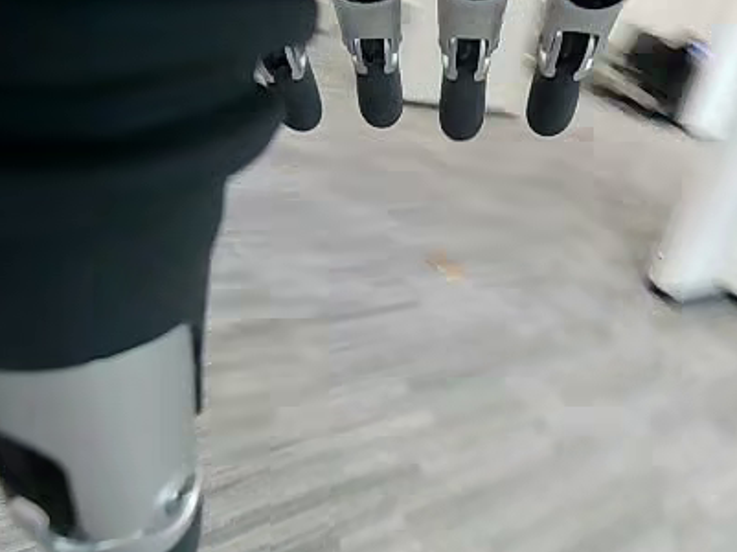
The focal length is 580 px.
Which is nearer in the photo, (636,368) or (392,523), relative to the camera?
(392,523)

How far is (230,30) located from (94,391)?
0.039m

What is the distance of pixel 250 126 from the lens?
6.2 cm

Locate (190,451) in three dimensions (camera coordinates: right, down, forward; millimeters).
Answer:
(-23, 23, 79)

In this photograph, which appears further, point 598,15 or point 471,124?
point 471,124

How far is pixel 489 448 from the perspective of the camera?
1.277 m

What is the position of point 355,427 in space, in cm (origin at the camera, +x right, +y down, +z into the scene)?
(-2.4, 32.3, 126.2)

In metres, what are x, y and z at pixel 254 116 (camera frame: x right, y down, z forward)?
(-0.012, -0.017, 0.062)

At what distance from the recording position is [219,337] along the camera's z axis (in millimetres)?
1463

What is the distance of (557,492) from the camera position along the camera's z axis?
1.192 meters

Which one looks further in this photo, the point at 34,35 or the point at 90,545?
the point at 90,545

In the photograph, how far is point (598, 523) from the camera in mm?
1136

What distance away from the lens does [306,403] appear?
4.255ft

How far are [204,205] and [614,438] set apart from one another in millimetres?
1512

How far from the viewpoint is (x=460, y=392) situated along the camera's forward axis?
143.2 centimetres

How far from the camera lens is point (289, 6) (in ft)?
0.198

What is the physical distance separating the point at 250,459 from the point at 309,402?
0.677ft

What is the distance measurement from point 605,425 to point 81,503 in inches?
60.25

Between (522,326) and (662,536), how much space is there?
0.754 meters

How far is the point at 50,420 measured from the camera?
0.065m

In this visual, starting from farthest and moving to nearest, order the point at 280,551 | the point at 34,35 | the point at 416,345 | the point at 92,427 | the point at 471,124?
the point at 416,345, the point at 280,551, the point at 471,124, the point at 92,427, the point at 34,35

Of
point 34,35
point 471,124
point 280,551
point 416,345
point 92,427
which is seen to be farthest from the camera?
point 416,345

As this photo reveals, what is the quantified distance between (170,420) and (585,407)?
1.553m
